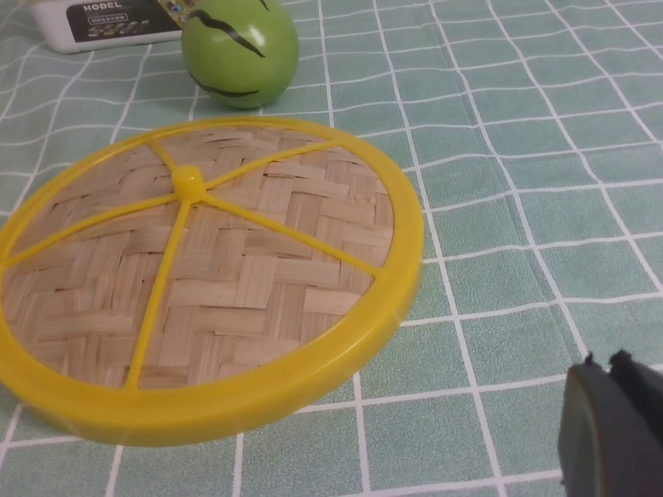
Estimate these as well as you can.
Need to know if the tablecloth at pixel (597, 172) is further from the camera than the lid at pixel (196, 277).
yes
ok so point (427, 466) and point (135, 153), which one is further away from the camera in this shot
point (135, 153)
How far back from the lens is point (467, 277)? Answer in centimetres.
30.1 cm
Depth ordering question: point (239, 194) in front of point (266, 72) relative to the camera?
yes
